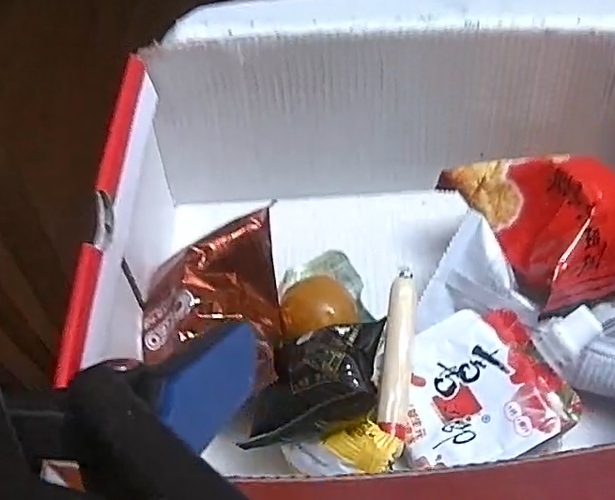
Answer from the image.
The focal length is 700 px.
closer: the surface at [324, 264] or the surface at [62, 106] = the surface at [324, 264]
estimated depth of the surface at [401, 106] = 36.2 centimetres
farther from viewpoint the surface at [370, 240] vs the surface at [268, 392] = the surface at [370, 240]
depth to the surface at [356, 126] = 37.2 centimetres
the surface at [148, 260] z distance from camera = 34.0 centimetres
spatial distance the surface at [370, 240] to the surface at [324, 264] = 4.4 centimetres
